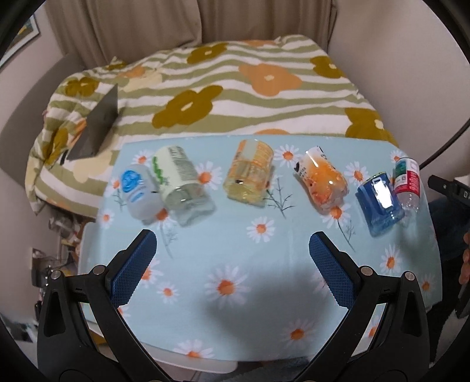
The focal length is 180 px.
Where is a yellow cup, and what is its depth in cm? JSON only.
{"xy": [250, 173], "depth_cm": 23.8}
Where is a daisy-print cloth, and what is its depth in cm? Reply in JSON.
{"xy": [258, 293], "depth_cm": 21.3}
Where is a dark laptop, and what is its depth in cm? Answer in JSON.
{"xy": [97, 126], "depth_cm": 56.3}
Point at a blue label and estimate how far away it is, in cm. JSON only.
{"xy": [137, 191], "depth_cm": 23.5}
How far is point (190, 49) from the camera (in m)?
0.973
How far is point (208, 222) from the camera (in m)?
0.268
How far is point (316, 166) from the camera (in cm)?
24.0
